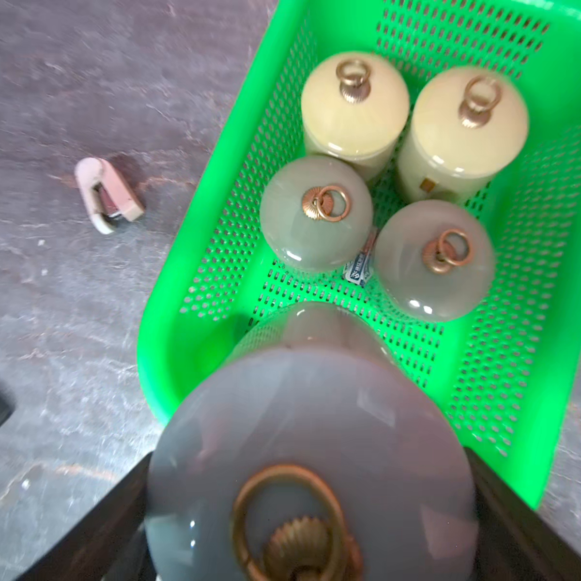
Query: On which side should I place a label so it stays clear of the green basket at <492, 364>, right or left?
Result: left
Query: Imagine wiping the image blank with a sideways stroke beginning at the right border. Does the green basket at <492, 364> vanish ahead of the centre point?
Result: yes
